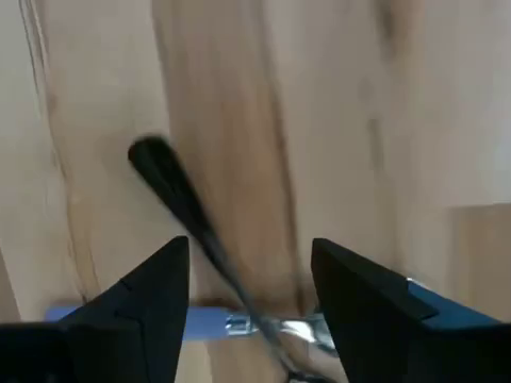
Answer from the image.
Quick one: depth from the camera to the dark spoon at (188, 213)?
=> Roughly 138 mm from the viewpoint.
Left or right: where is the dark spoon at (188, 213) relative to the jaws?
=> That's left.
